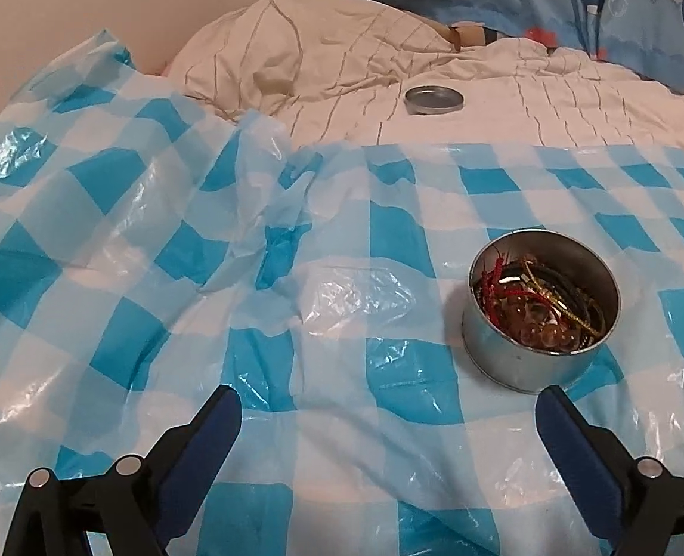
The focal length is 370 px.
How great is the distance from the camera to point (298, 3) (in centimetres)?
68.4

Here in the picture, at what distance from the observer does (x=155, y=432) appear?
0.637ft

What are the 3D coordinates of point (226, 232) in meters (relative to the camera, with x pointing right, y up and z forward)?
(-0.102, 0.039, 0.310)

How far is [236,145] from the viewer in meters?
0.327

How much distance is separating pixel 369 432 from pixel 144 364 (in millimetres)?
161

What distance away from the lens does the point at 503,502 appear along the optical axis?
0.489ft

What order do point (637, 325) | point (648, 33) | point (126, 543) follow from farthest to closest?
point (648, 33) > point (637, 325) > point (126, 543)

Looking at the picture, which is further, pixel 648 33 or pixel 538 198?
pixel 648 33

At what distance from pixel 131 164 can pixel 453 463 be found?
1.036 feet

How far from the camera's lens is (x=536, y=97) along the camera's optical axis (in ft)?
1.795

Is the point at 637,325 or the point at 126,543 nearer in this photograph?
the point at 126,543

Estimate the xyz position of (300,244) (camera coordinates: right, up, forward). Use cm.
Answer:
(-3.1, 2.4, 26.6)

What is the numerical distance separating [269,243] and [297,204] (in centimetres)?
3.8

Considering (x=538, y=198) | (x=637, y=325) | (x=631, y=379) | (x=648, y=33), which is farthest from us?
(x=648, y=33)

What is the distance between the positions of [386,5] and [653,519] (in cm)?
107.8

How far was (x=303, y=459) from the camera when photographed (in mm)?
186

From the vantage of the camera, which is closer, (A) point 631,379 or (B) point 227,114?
(A) point 631,379

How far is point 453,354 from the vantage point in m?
0.219

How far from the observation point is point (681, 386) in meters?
0.148

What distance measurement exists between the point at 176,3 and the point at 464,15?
74.2cm

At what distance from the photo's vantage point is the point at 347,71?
0.666 metres

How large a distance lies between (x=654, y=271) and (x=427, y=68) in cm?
64.1

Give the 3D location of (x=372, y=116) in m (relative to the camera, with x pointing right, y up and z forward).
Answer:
(0.043, 0.256, 0.544)
